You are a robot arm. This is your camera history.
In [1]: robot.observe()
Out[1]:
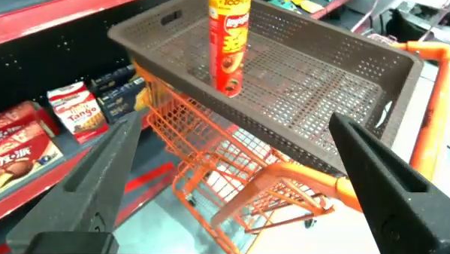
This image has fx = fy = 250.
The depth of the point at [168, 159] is 1.168 metres.
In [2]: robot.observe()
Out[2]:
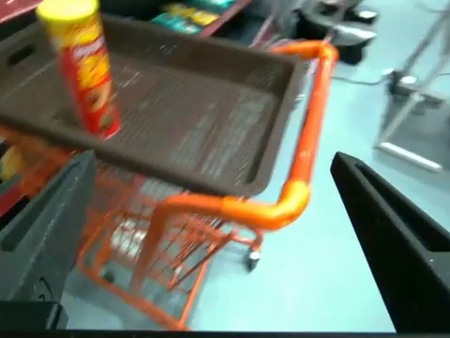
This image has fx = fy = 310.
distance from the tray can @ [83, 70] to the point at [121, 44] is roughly 0.279 metres
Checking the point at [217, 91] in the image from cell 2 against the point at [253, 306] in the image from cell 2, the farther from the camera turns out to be the point at [253, 306] in the image from cell 2.
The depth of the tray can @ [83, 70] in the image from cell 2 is 0.376 metres.
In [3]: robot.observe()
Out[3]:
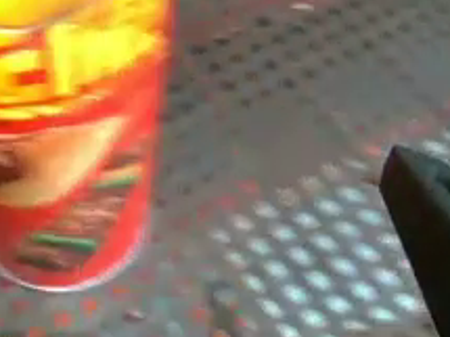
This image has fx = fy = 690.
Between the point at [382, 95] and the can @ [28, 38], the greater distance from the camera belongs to the point at [382, 95].
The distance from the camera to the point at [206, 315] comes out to 0.249 metres.
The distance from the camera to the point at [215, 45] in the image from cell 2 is 0.562 metres.
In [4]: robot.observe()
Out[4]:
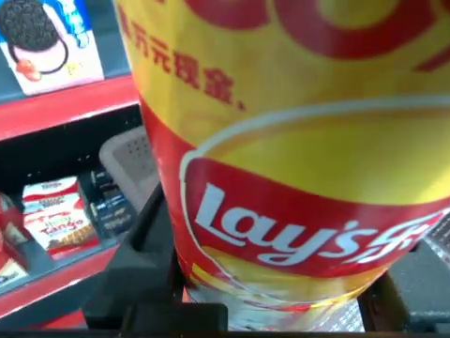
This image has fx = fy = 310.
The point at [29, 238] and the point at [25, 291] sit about 0.111 metres from each other.
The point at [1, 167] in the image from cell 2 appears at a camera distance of 0.670 metres.
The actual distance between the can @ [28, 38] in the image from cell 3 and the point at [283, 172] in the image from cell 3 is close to 0.166 metres.
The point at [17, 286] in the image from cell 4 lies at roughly 0.641 metres from the camera.
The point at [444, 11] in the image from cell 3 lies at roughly 0.333 metres from the camera.
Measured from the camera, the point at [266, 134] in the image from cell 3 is 0.291 metres away.
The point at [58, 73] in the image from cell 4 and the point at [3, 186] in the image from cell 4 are 0.466 metres apart.
